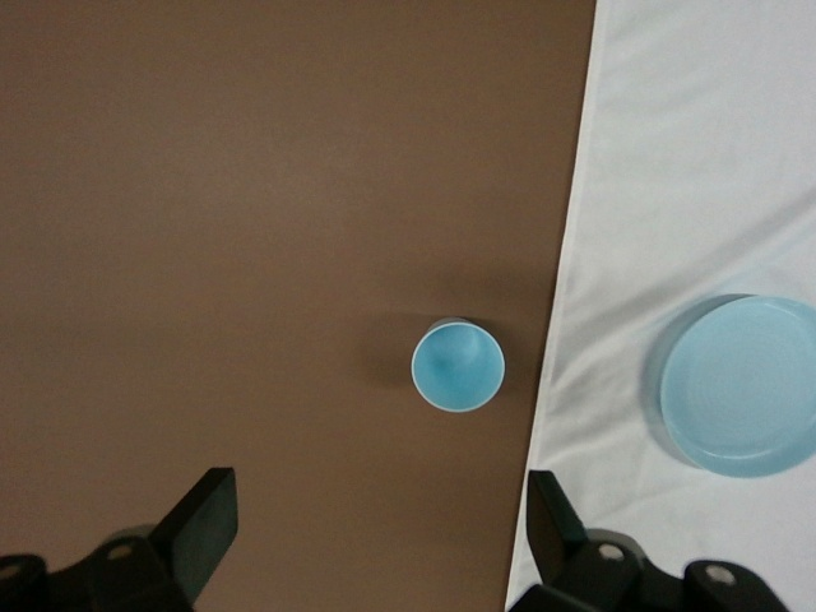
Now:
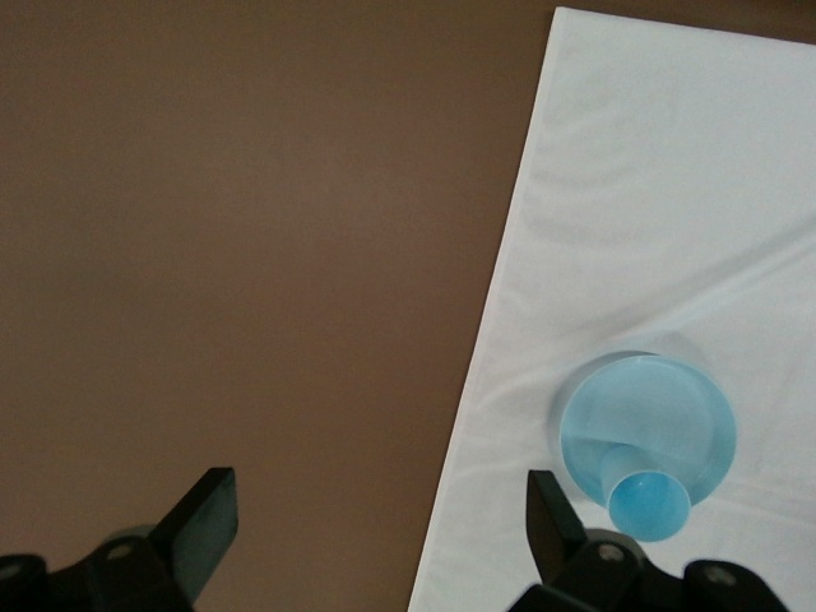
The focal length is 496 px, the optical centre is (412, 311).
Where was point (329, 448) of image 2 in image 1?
[391, 456]
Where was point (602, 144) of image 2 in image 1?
[677, 58]
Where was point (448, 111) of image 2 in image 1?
[492, 36]
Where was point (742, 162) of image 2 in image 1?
out of view
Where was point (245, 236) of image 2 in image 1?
[257, 218]
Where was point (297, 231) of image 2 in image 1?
[322, 204]
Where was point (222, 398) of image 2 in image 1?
[253, 418]
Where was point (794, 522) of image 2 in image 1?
out of view
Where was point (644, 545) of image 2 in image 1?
[755, 506]
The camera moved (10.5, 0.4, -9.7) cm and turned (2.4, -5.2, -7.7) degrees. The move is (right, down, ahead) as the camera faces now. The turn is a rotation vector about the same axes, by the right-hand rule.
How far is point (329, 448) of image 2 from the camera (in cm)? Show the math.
In image 1: (391, 456)
Lens distortion: small
Corrected for the turn = (391, 456) rotated by (-2.4, 5.2, 7.7) degrees = (415, 477)
Shift in x = 415 - 329 = 86 px
Pixels from centre = 415 - 412 = 3 px
Depth = (focal length · move right - pixels from centre · move ahead) / shift = (496 · 10.5 - 3 · (-9.7)) / 86 = (5208 - (-29.1)) / 86 = 5237.1 / 86 = 60.9 cm
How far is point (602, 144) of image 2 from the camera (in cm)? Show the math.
In image 1: (677, 58)
Lens distortion: small
Corrected for the turn = (677, 58) rotated by (-2.4, 5.2, 7.7) degrees = (764, 112)
Shift in x = 764 - 602 = 162 px
Pixels from centre = 764 - 412 = 352 px
Depth = (focal length · move right - pixels from centre · move ahead) / shift = (496 · 10.5 - 352 · (-9.7)) / 162 = (5208 - (-3414.4)) / 162 = 8622.4 / 162 = 53.2 cm
